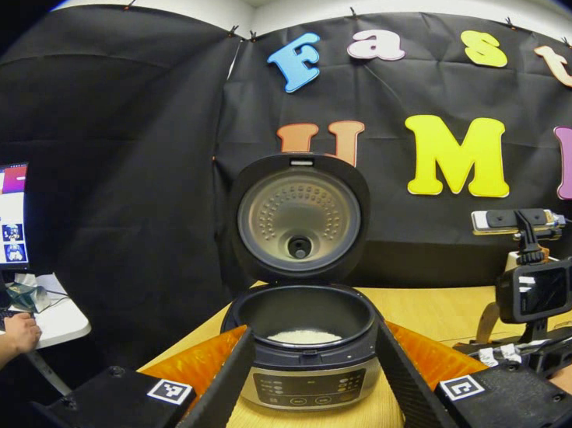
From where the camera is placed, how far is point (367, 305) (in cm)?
30.2

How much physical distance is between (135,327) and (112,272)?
270 millimetres

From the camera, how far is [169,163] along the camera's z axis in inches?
33.28

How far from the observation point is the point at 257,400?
0.20m

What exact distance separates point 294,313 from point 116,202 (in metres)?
0.73

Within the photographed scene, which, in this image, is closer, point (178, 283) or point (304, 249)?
point (304, 249)

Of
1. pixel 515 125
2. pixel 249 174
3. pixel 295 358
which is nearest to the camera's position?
pixel 295 358

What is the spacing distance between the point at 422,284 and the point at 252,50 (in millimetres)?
1358

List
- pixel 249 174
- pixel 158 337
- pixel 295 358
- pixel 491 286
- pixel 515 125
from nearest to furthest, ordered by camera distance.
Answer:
pixel 295 358
pixel 249 174
pixel 515 125
pixel 491 286
pixel 158 337

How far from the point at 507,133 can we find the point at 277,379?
2.900 ft

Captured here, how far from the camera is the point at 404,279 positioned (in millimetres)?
702

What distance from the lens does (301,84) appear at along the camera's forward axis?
843 mm

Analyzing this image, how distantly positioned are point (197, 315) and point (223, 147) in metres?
0.80

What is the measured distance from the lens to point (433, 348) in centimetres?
8.8

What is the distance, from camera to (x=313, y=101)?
0.82m

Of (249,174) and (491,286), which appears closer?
(249,174)

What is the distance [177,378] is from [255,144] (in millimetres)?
907

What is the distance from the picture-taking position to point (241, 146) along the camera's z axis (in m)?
0.91

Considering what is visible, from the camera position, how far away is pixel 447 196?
0.62 m

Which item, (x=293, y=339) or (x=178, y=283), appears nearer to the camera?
(x=293, y=339)

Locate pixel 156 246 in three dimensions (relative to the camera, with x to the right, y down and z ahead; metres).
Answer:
(-0.489, 0.131, 0.830)

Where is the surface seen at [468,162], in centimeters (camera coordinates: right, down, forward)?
(53.6, -18.5, 57.3)

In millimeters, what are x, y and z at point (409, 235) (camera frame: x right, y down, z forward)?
(374, 73, 678)
